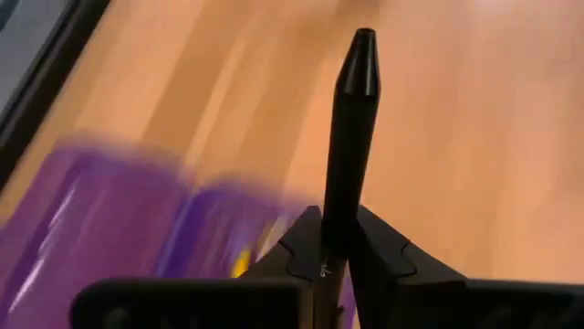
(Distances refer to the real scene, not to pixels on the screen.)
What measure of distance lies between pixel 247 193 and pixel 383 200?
0.407 feet

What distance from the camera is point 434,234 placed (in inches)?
10.29

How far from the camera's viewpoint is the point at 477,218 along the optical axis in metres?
0.266

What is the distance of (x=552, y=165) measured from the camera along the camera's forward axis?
0.283 metres

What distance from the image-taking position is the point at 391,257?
0.219ft

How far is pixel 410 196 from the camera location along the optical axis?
0.889 feet

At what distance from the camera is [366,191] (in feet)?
0.890

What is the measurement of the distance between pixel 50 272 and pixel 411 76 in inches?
15.03

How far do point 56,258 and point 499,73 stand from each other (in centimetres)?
46.4

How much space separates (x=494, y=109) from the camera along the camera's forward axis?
0.299 metres

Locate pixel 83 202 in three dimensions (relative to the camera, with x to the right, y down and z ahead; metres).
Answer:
(-0.192, 0.032, 0.265)

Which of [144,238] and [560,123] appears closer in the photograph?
[144,238]

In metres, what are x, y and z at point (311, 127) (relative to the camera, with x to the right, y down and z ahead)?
(0.016, -0.039, 0.289)

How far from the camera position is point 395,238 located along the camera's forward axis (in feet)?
0.253

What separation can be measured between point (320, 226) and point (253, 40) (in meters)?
0.282

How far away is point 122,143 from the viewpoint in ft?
0.919

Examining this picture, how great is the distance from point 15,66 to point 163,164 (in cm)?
19.1

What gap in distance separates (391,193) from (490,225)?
93 mm

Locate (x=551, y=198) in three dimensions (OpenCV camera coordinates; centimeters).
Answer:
(24.0, 2.9, 27.3)

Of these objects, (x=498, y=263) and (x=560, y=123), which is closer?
(x=498, y=263)
